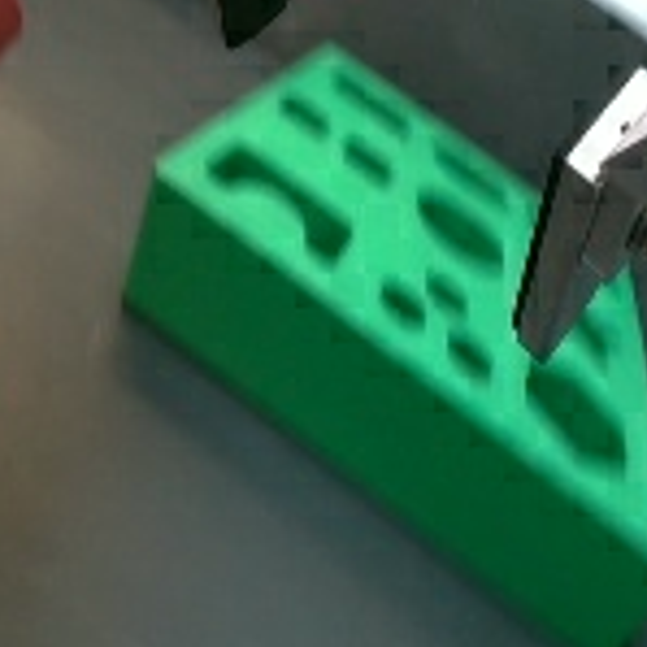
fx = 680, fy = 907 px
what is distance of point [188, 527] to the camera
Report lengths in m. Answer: 0.233 m
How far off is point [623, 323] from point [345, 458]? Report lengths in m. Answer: 0.192 m
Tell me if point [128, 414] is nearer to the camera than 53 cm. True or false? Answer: true
